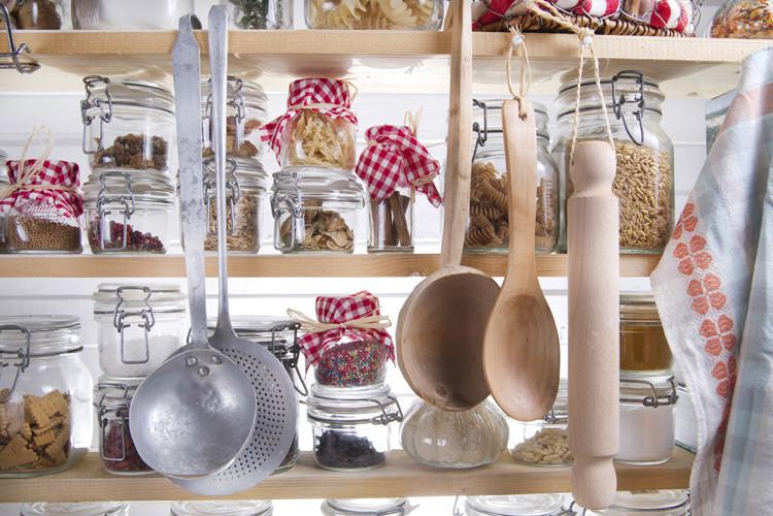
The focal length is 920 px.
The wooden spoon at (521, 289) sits ninety centimetres from the camera.
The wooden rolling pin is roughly four centimetres across.
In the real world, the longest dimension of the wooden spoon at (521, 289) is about thirty-one centimetres.
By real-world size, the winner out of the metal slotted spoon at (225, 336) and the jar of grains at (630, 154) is the metal slotted spoon.
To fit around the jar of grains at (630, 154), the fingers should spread twelve centimetres.
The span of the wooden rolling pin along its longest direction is thirty-five centimetres.
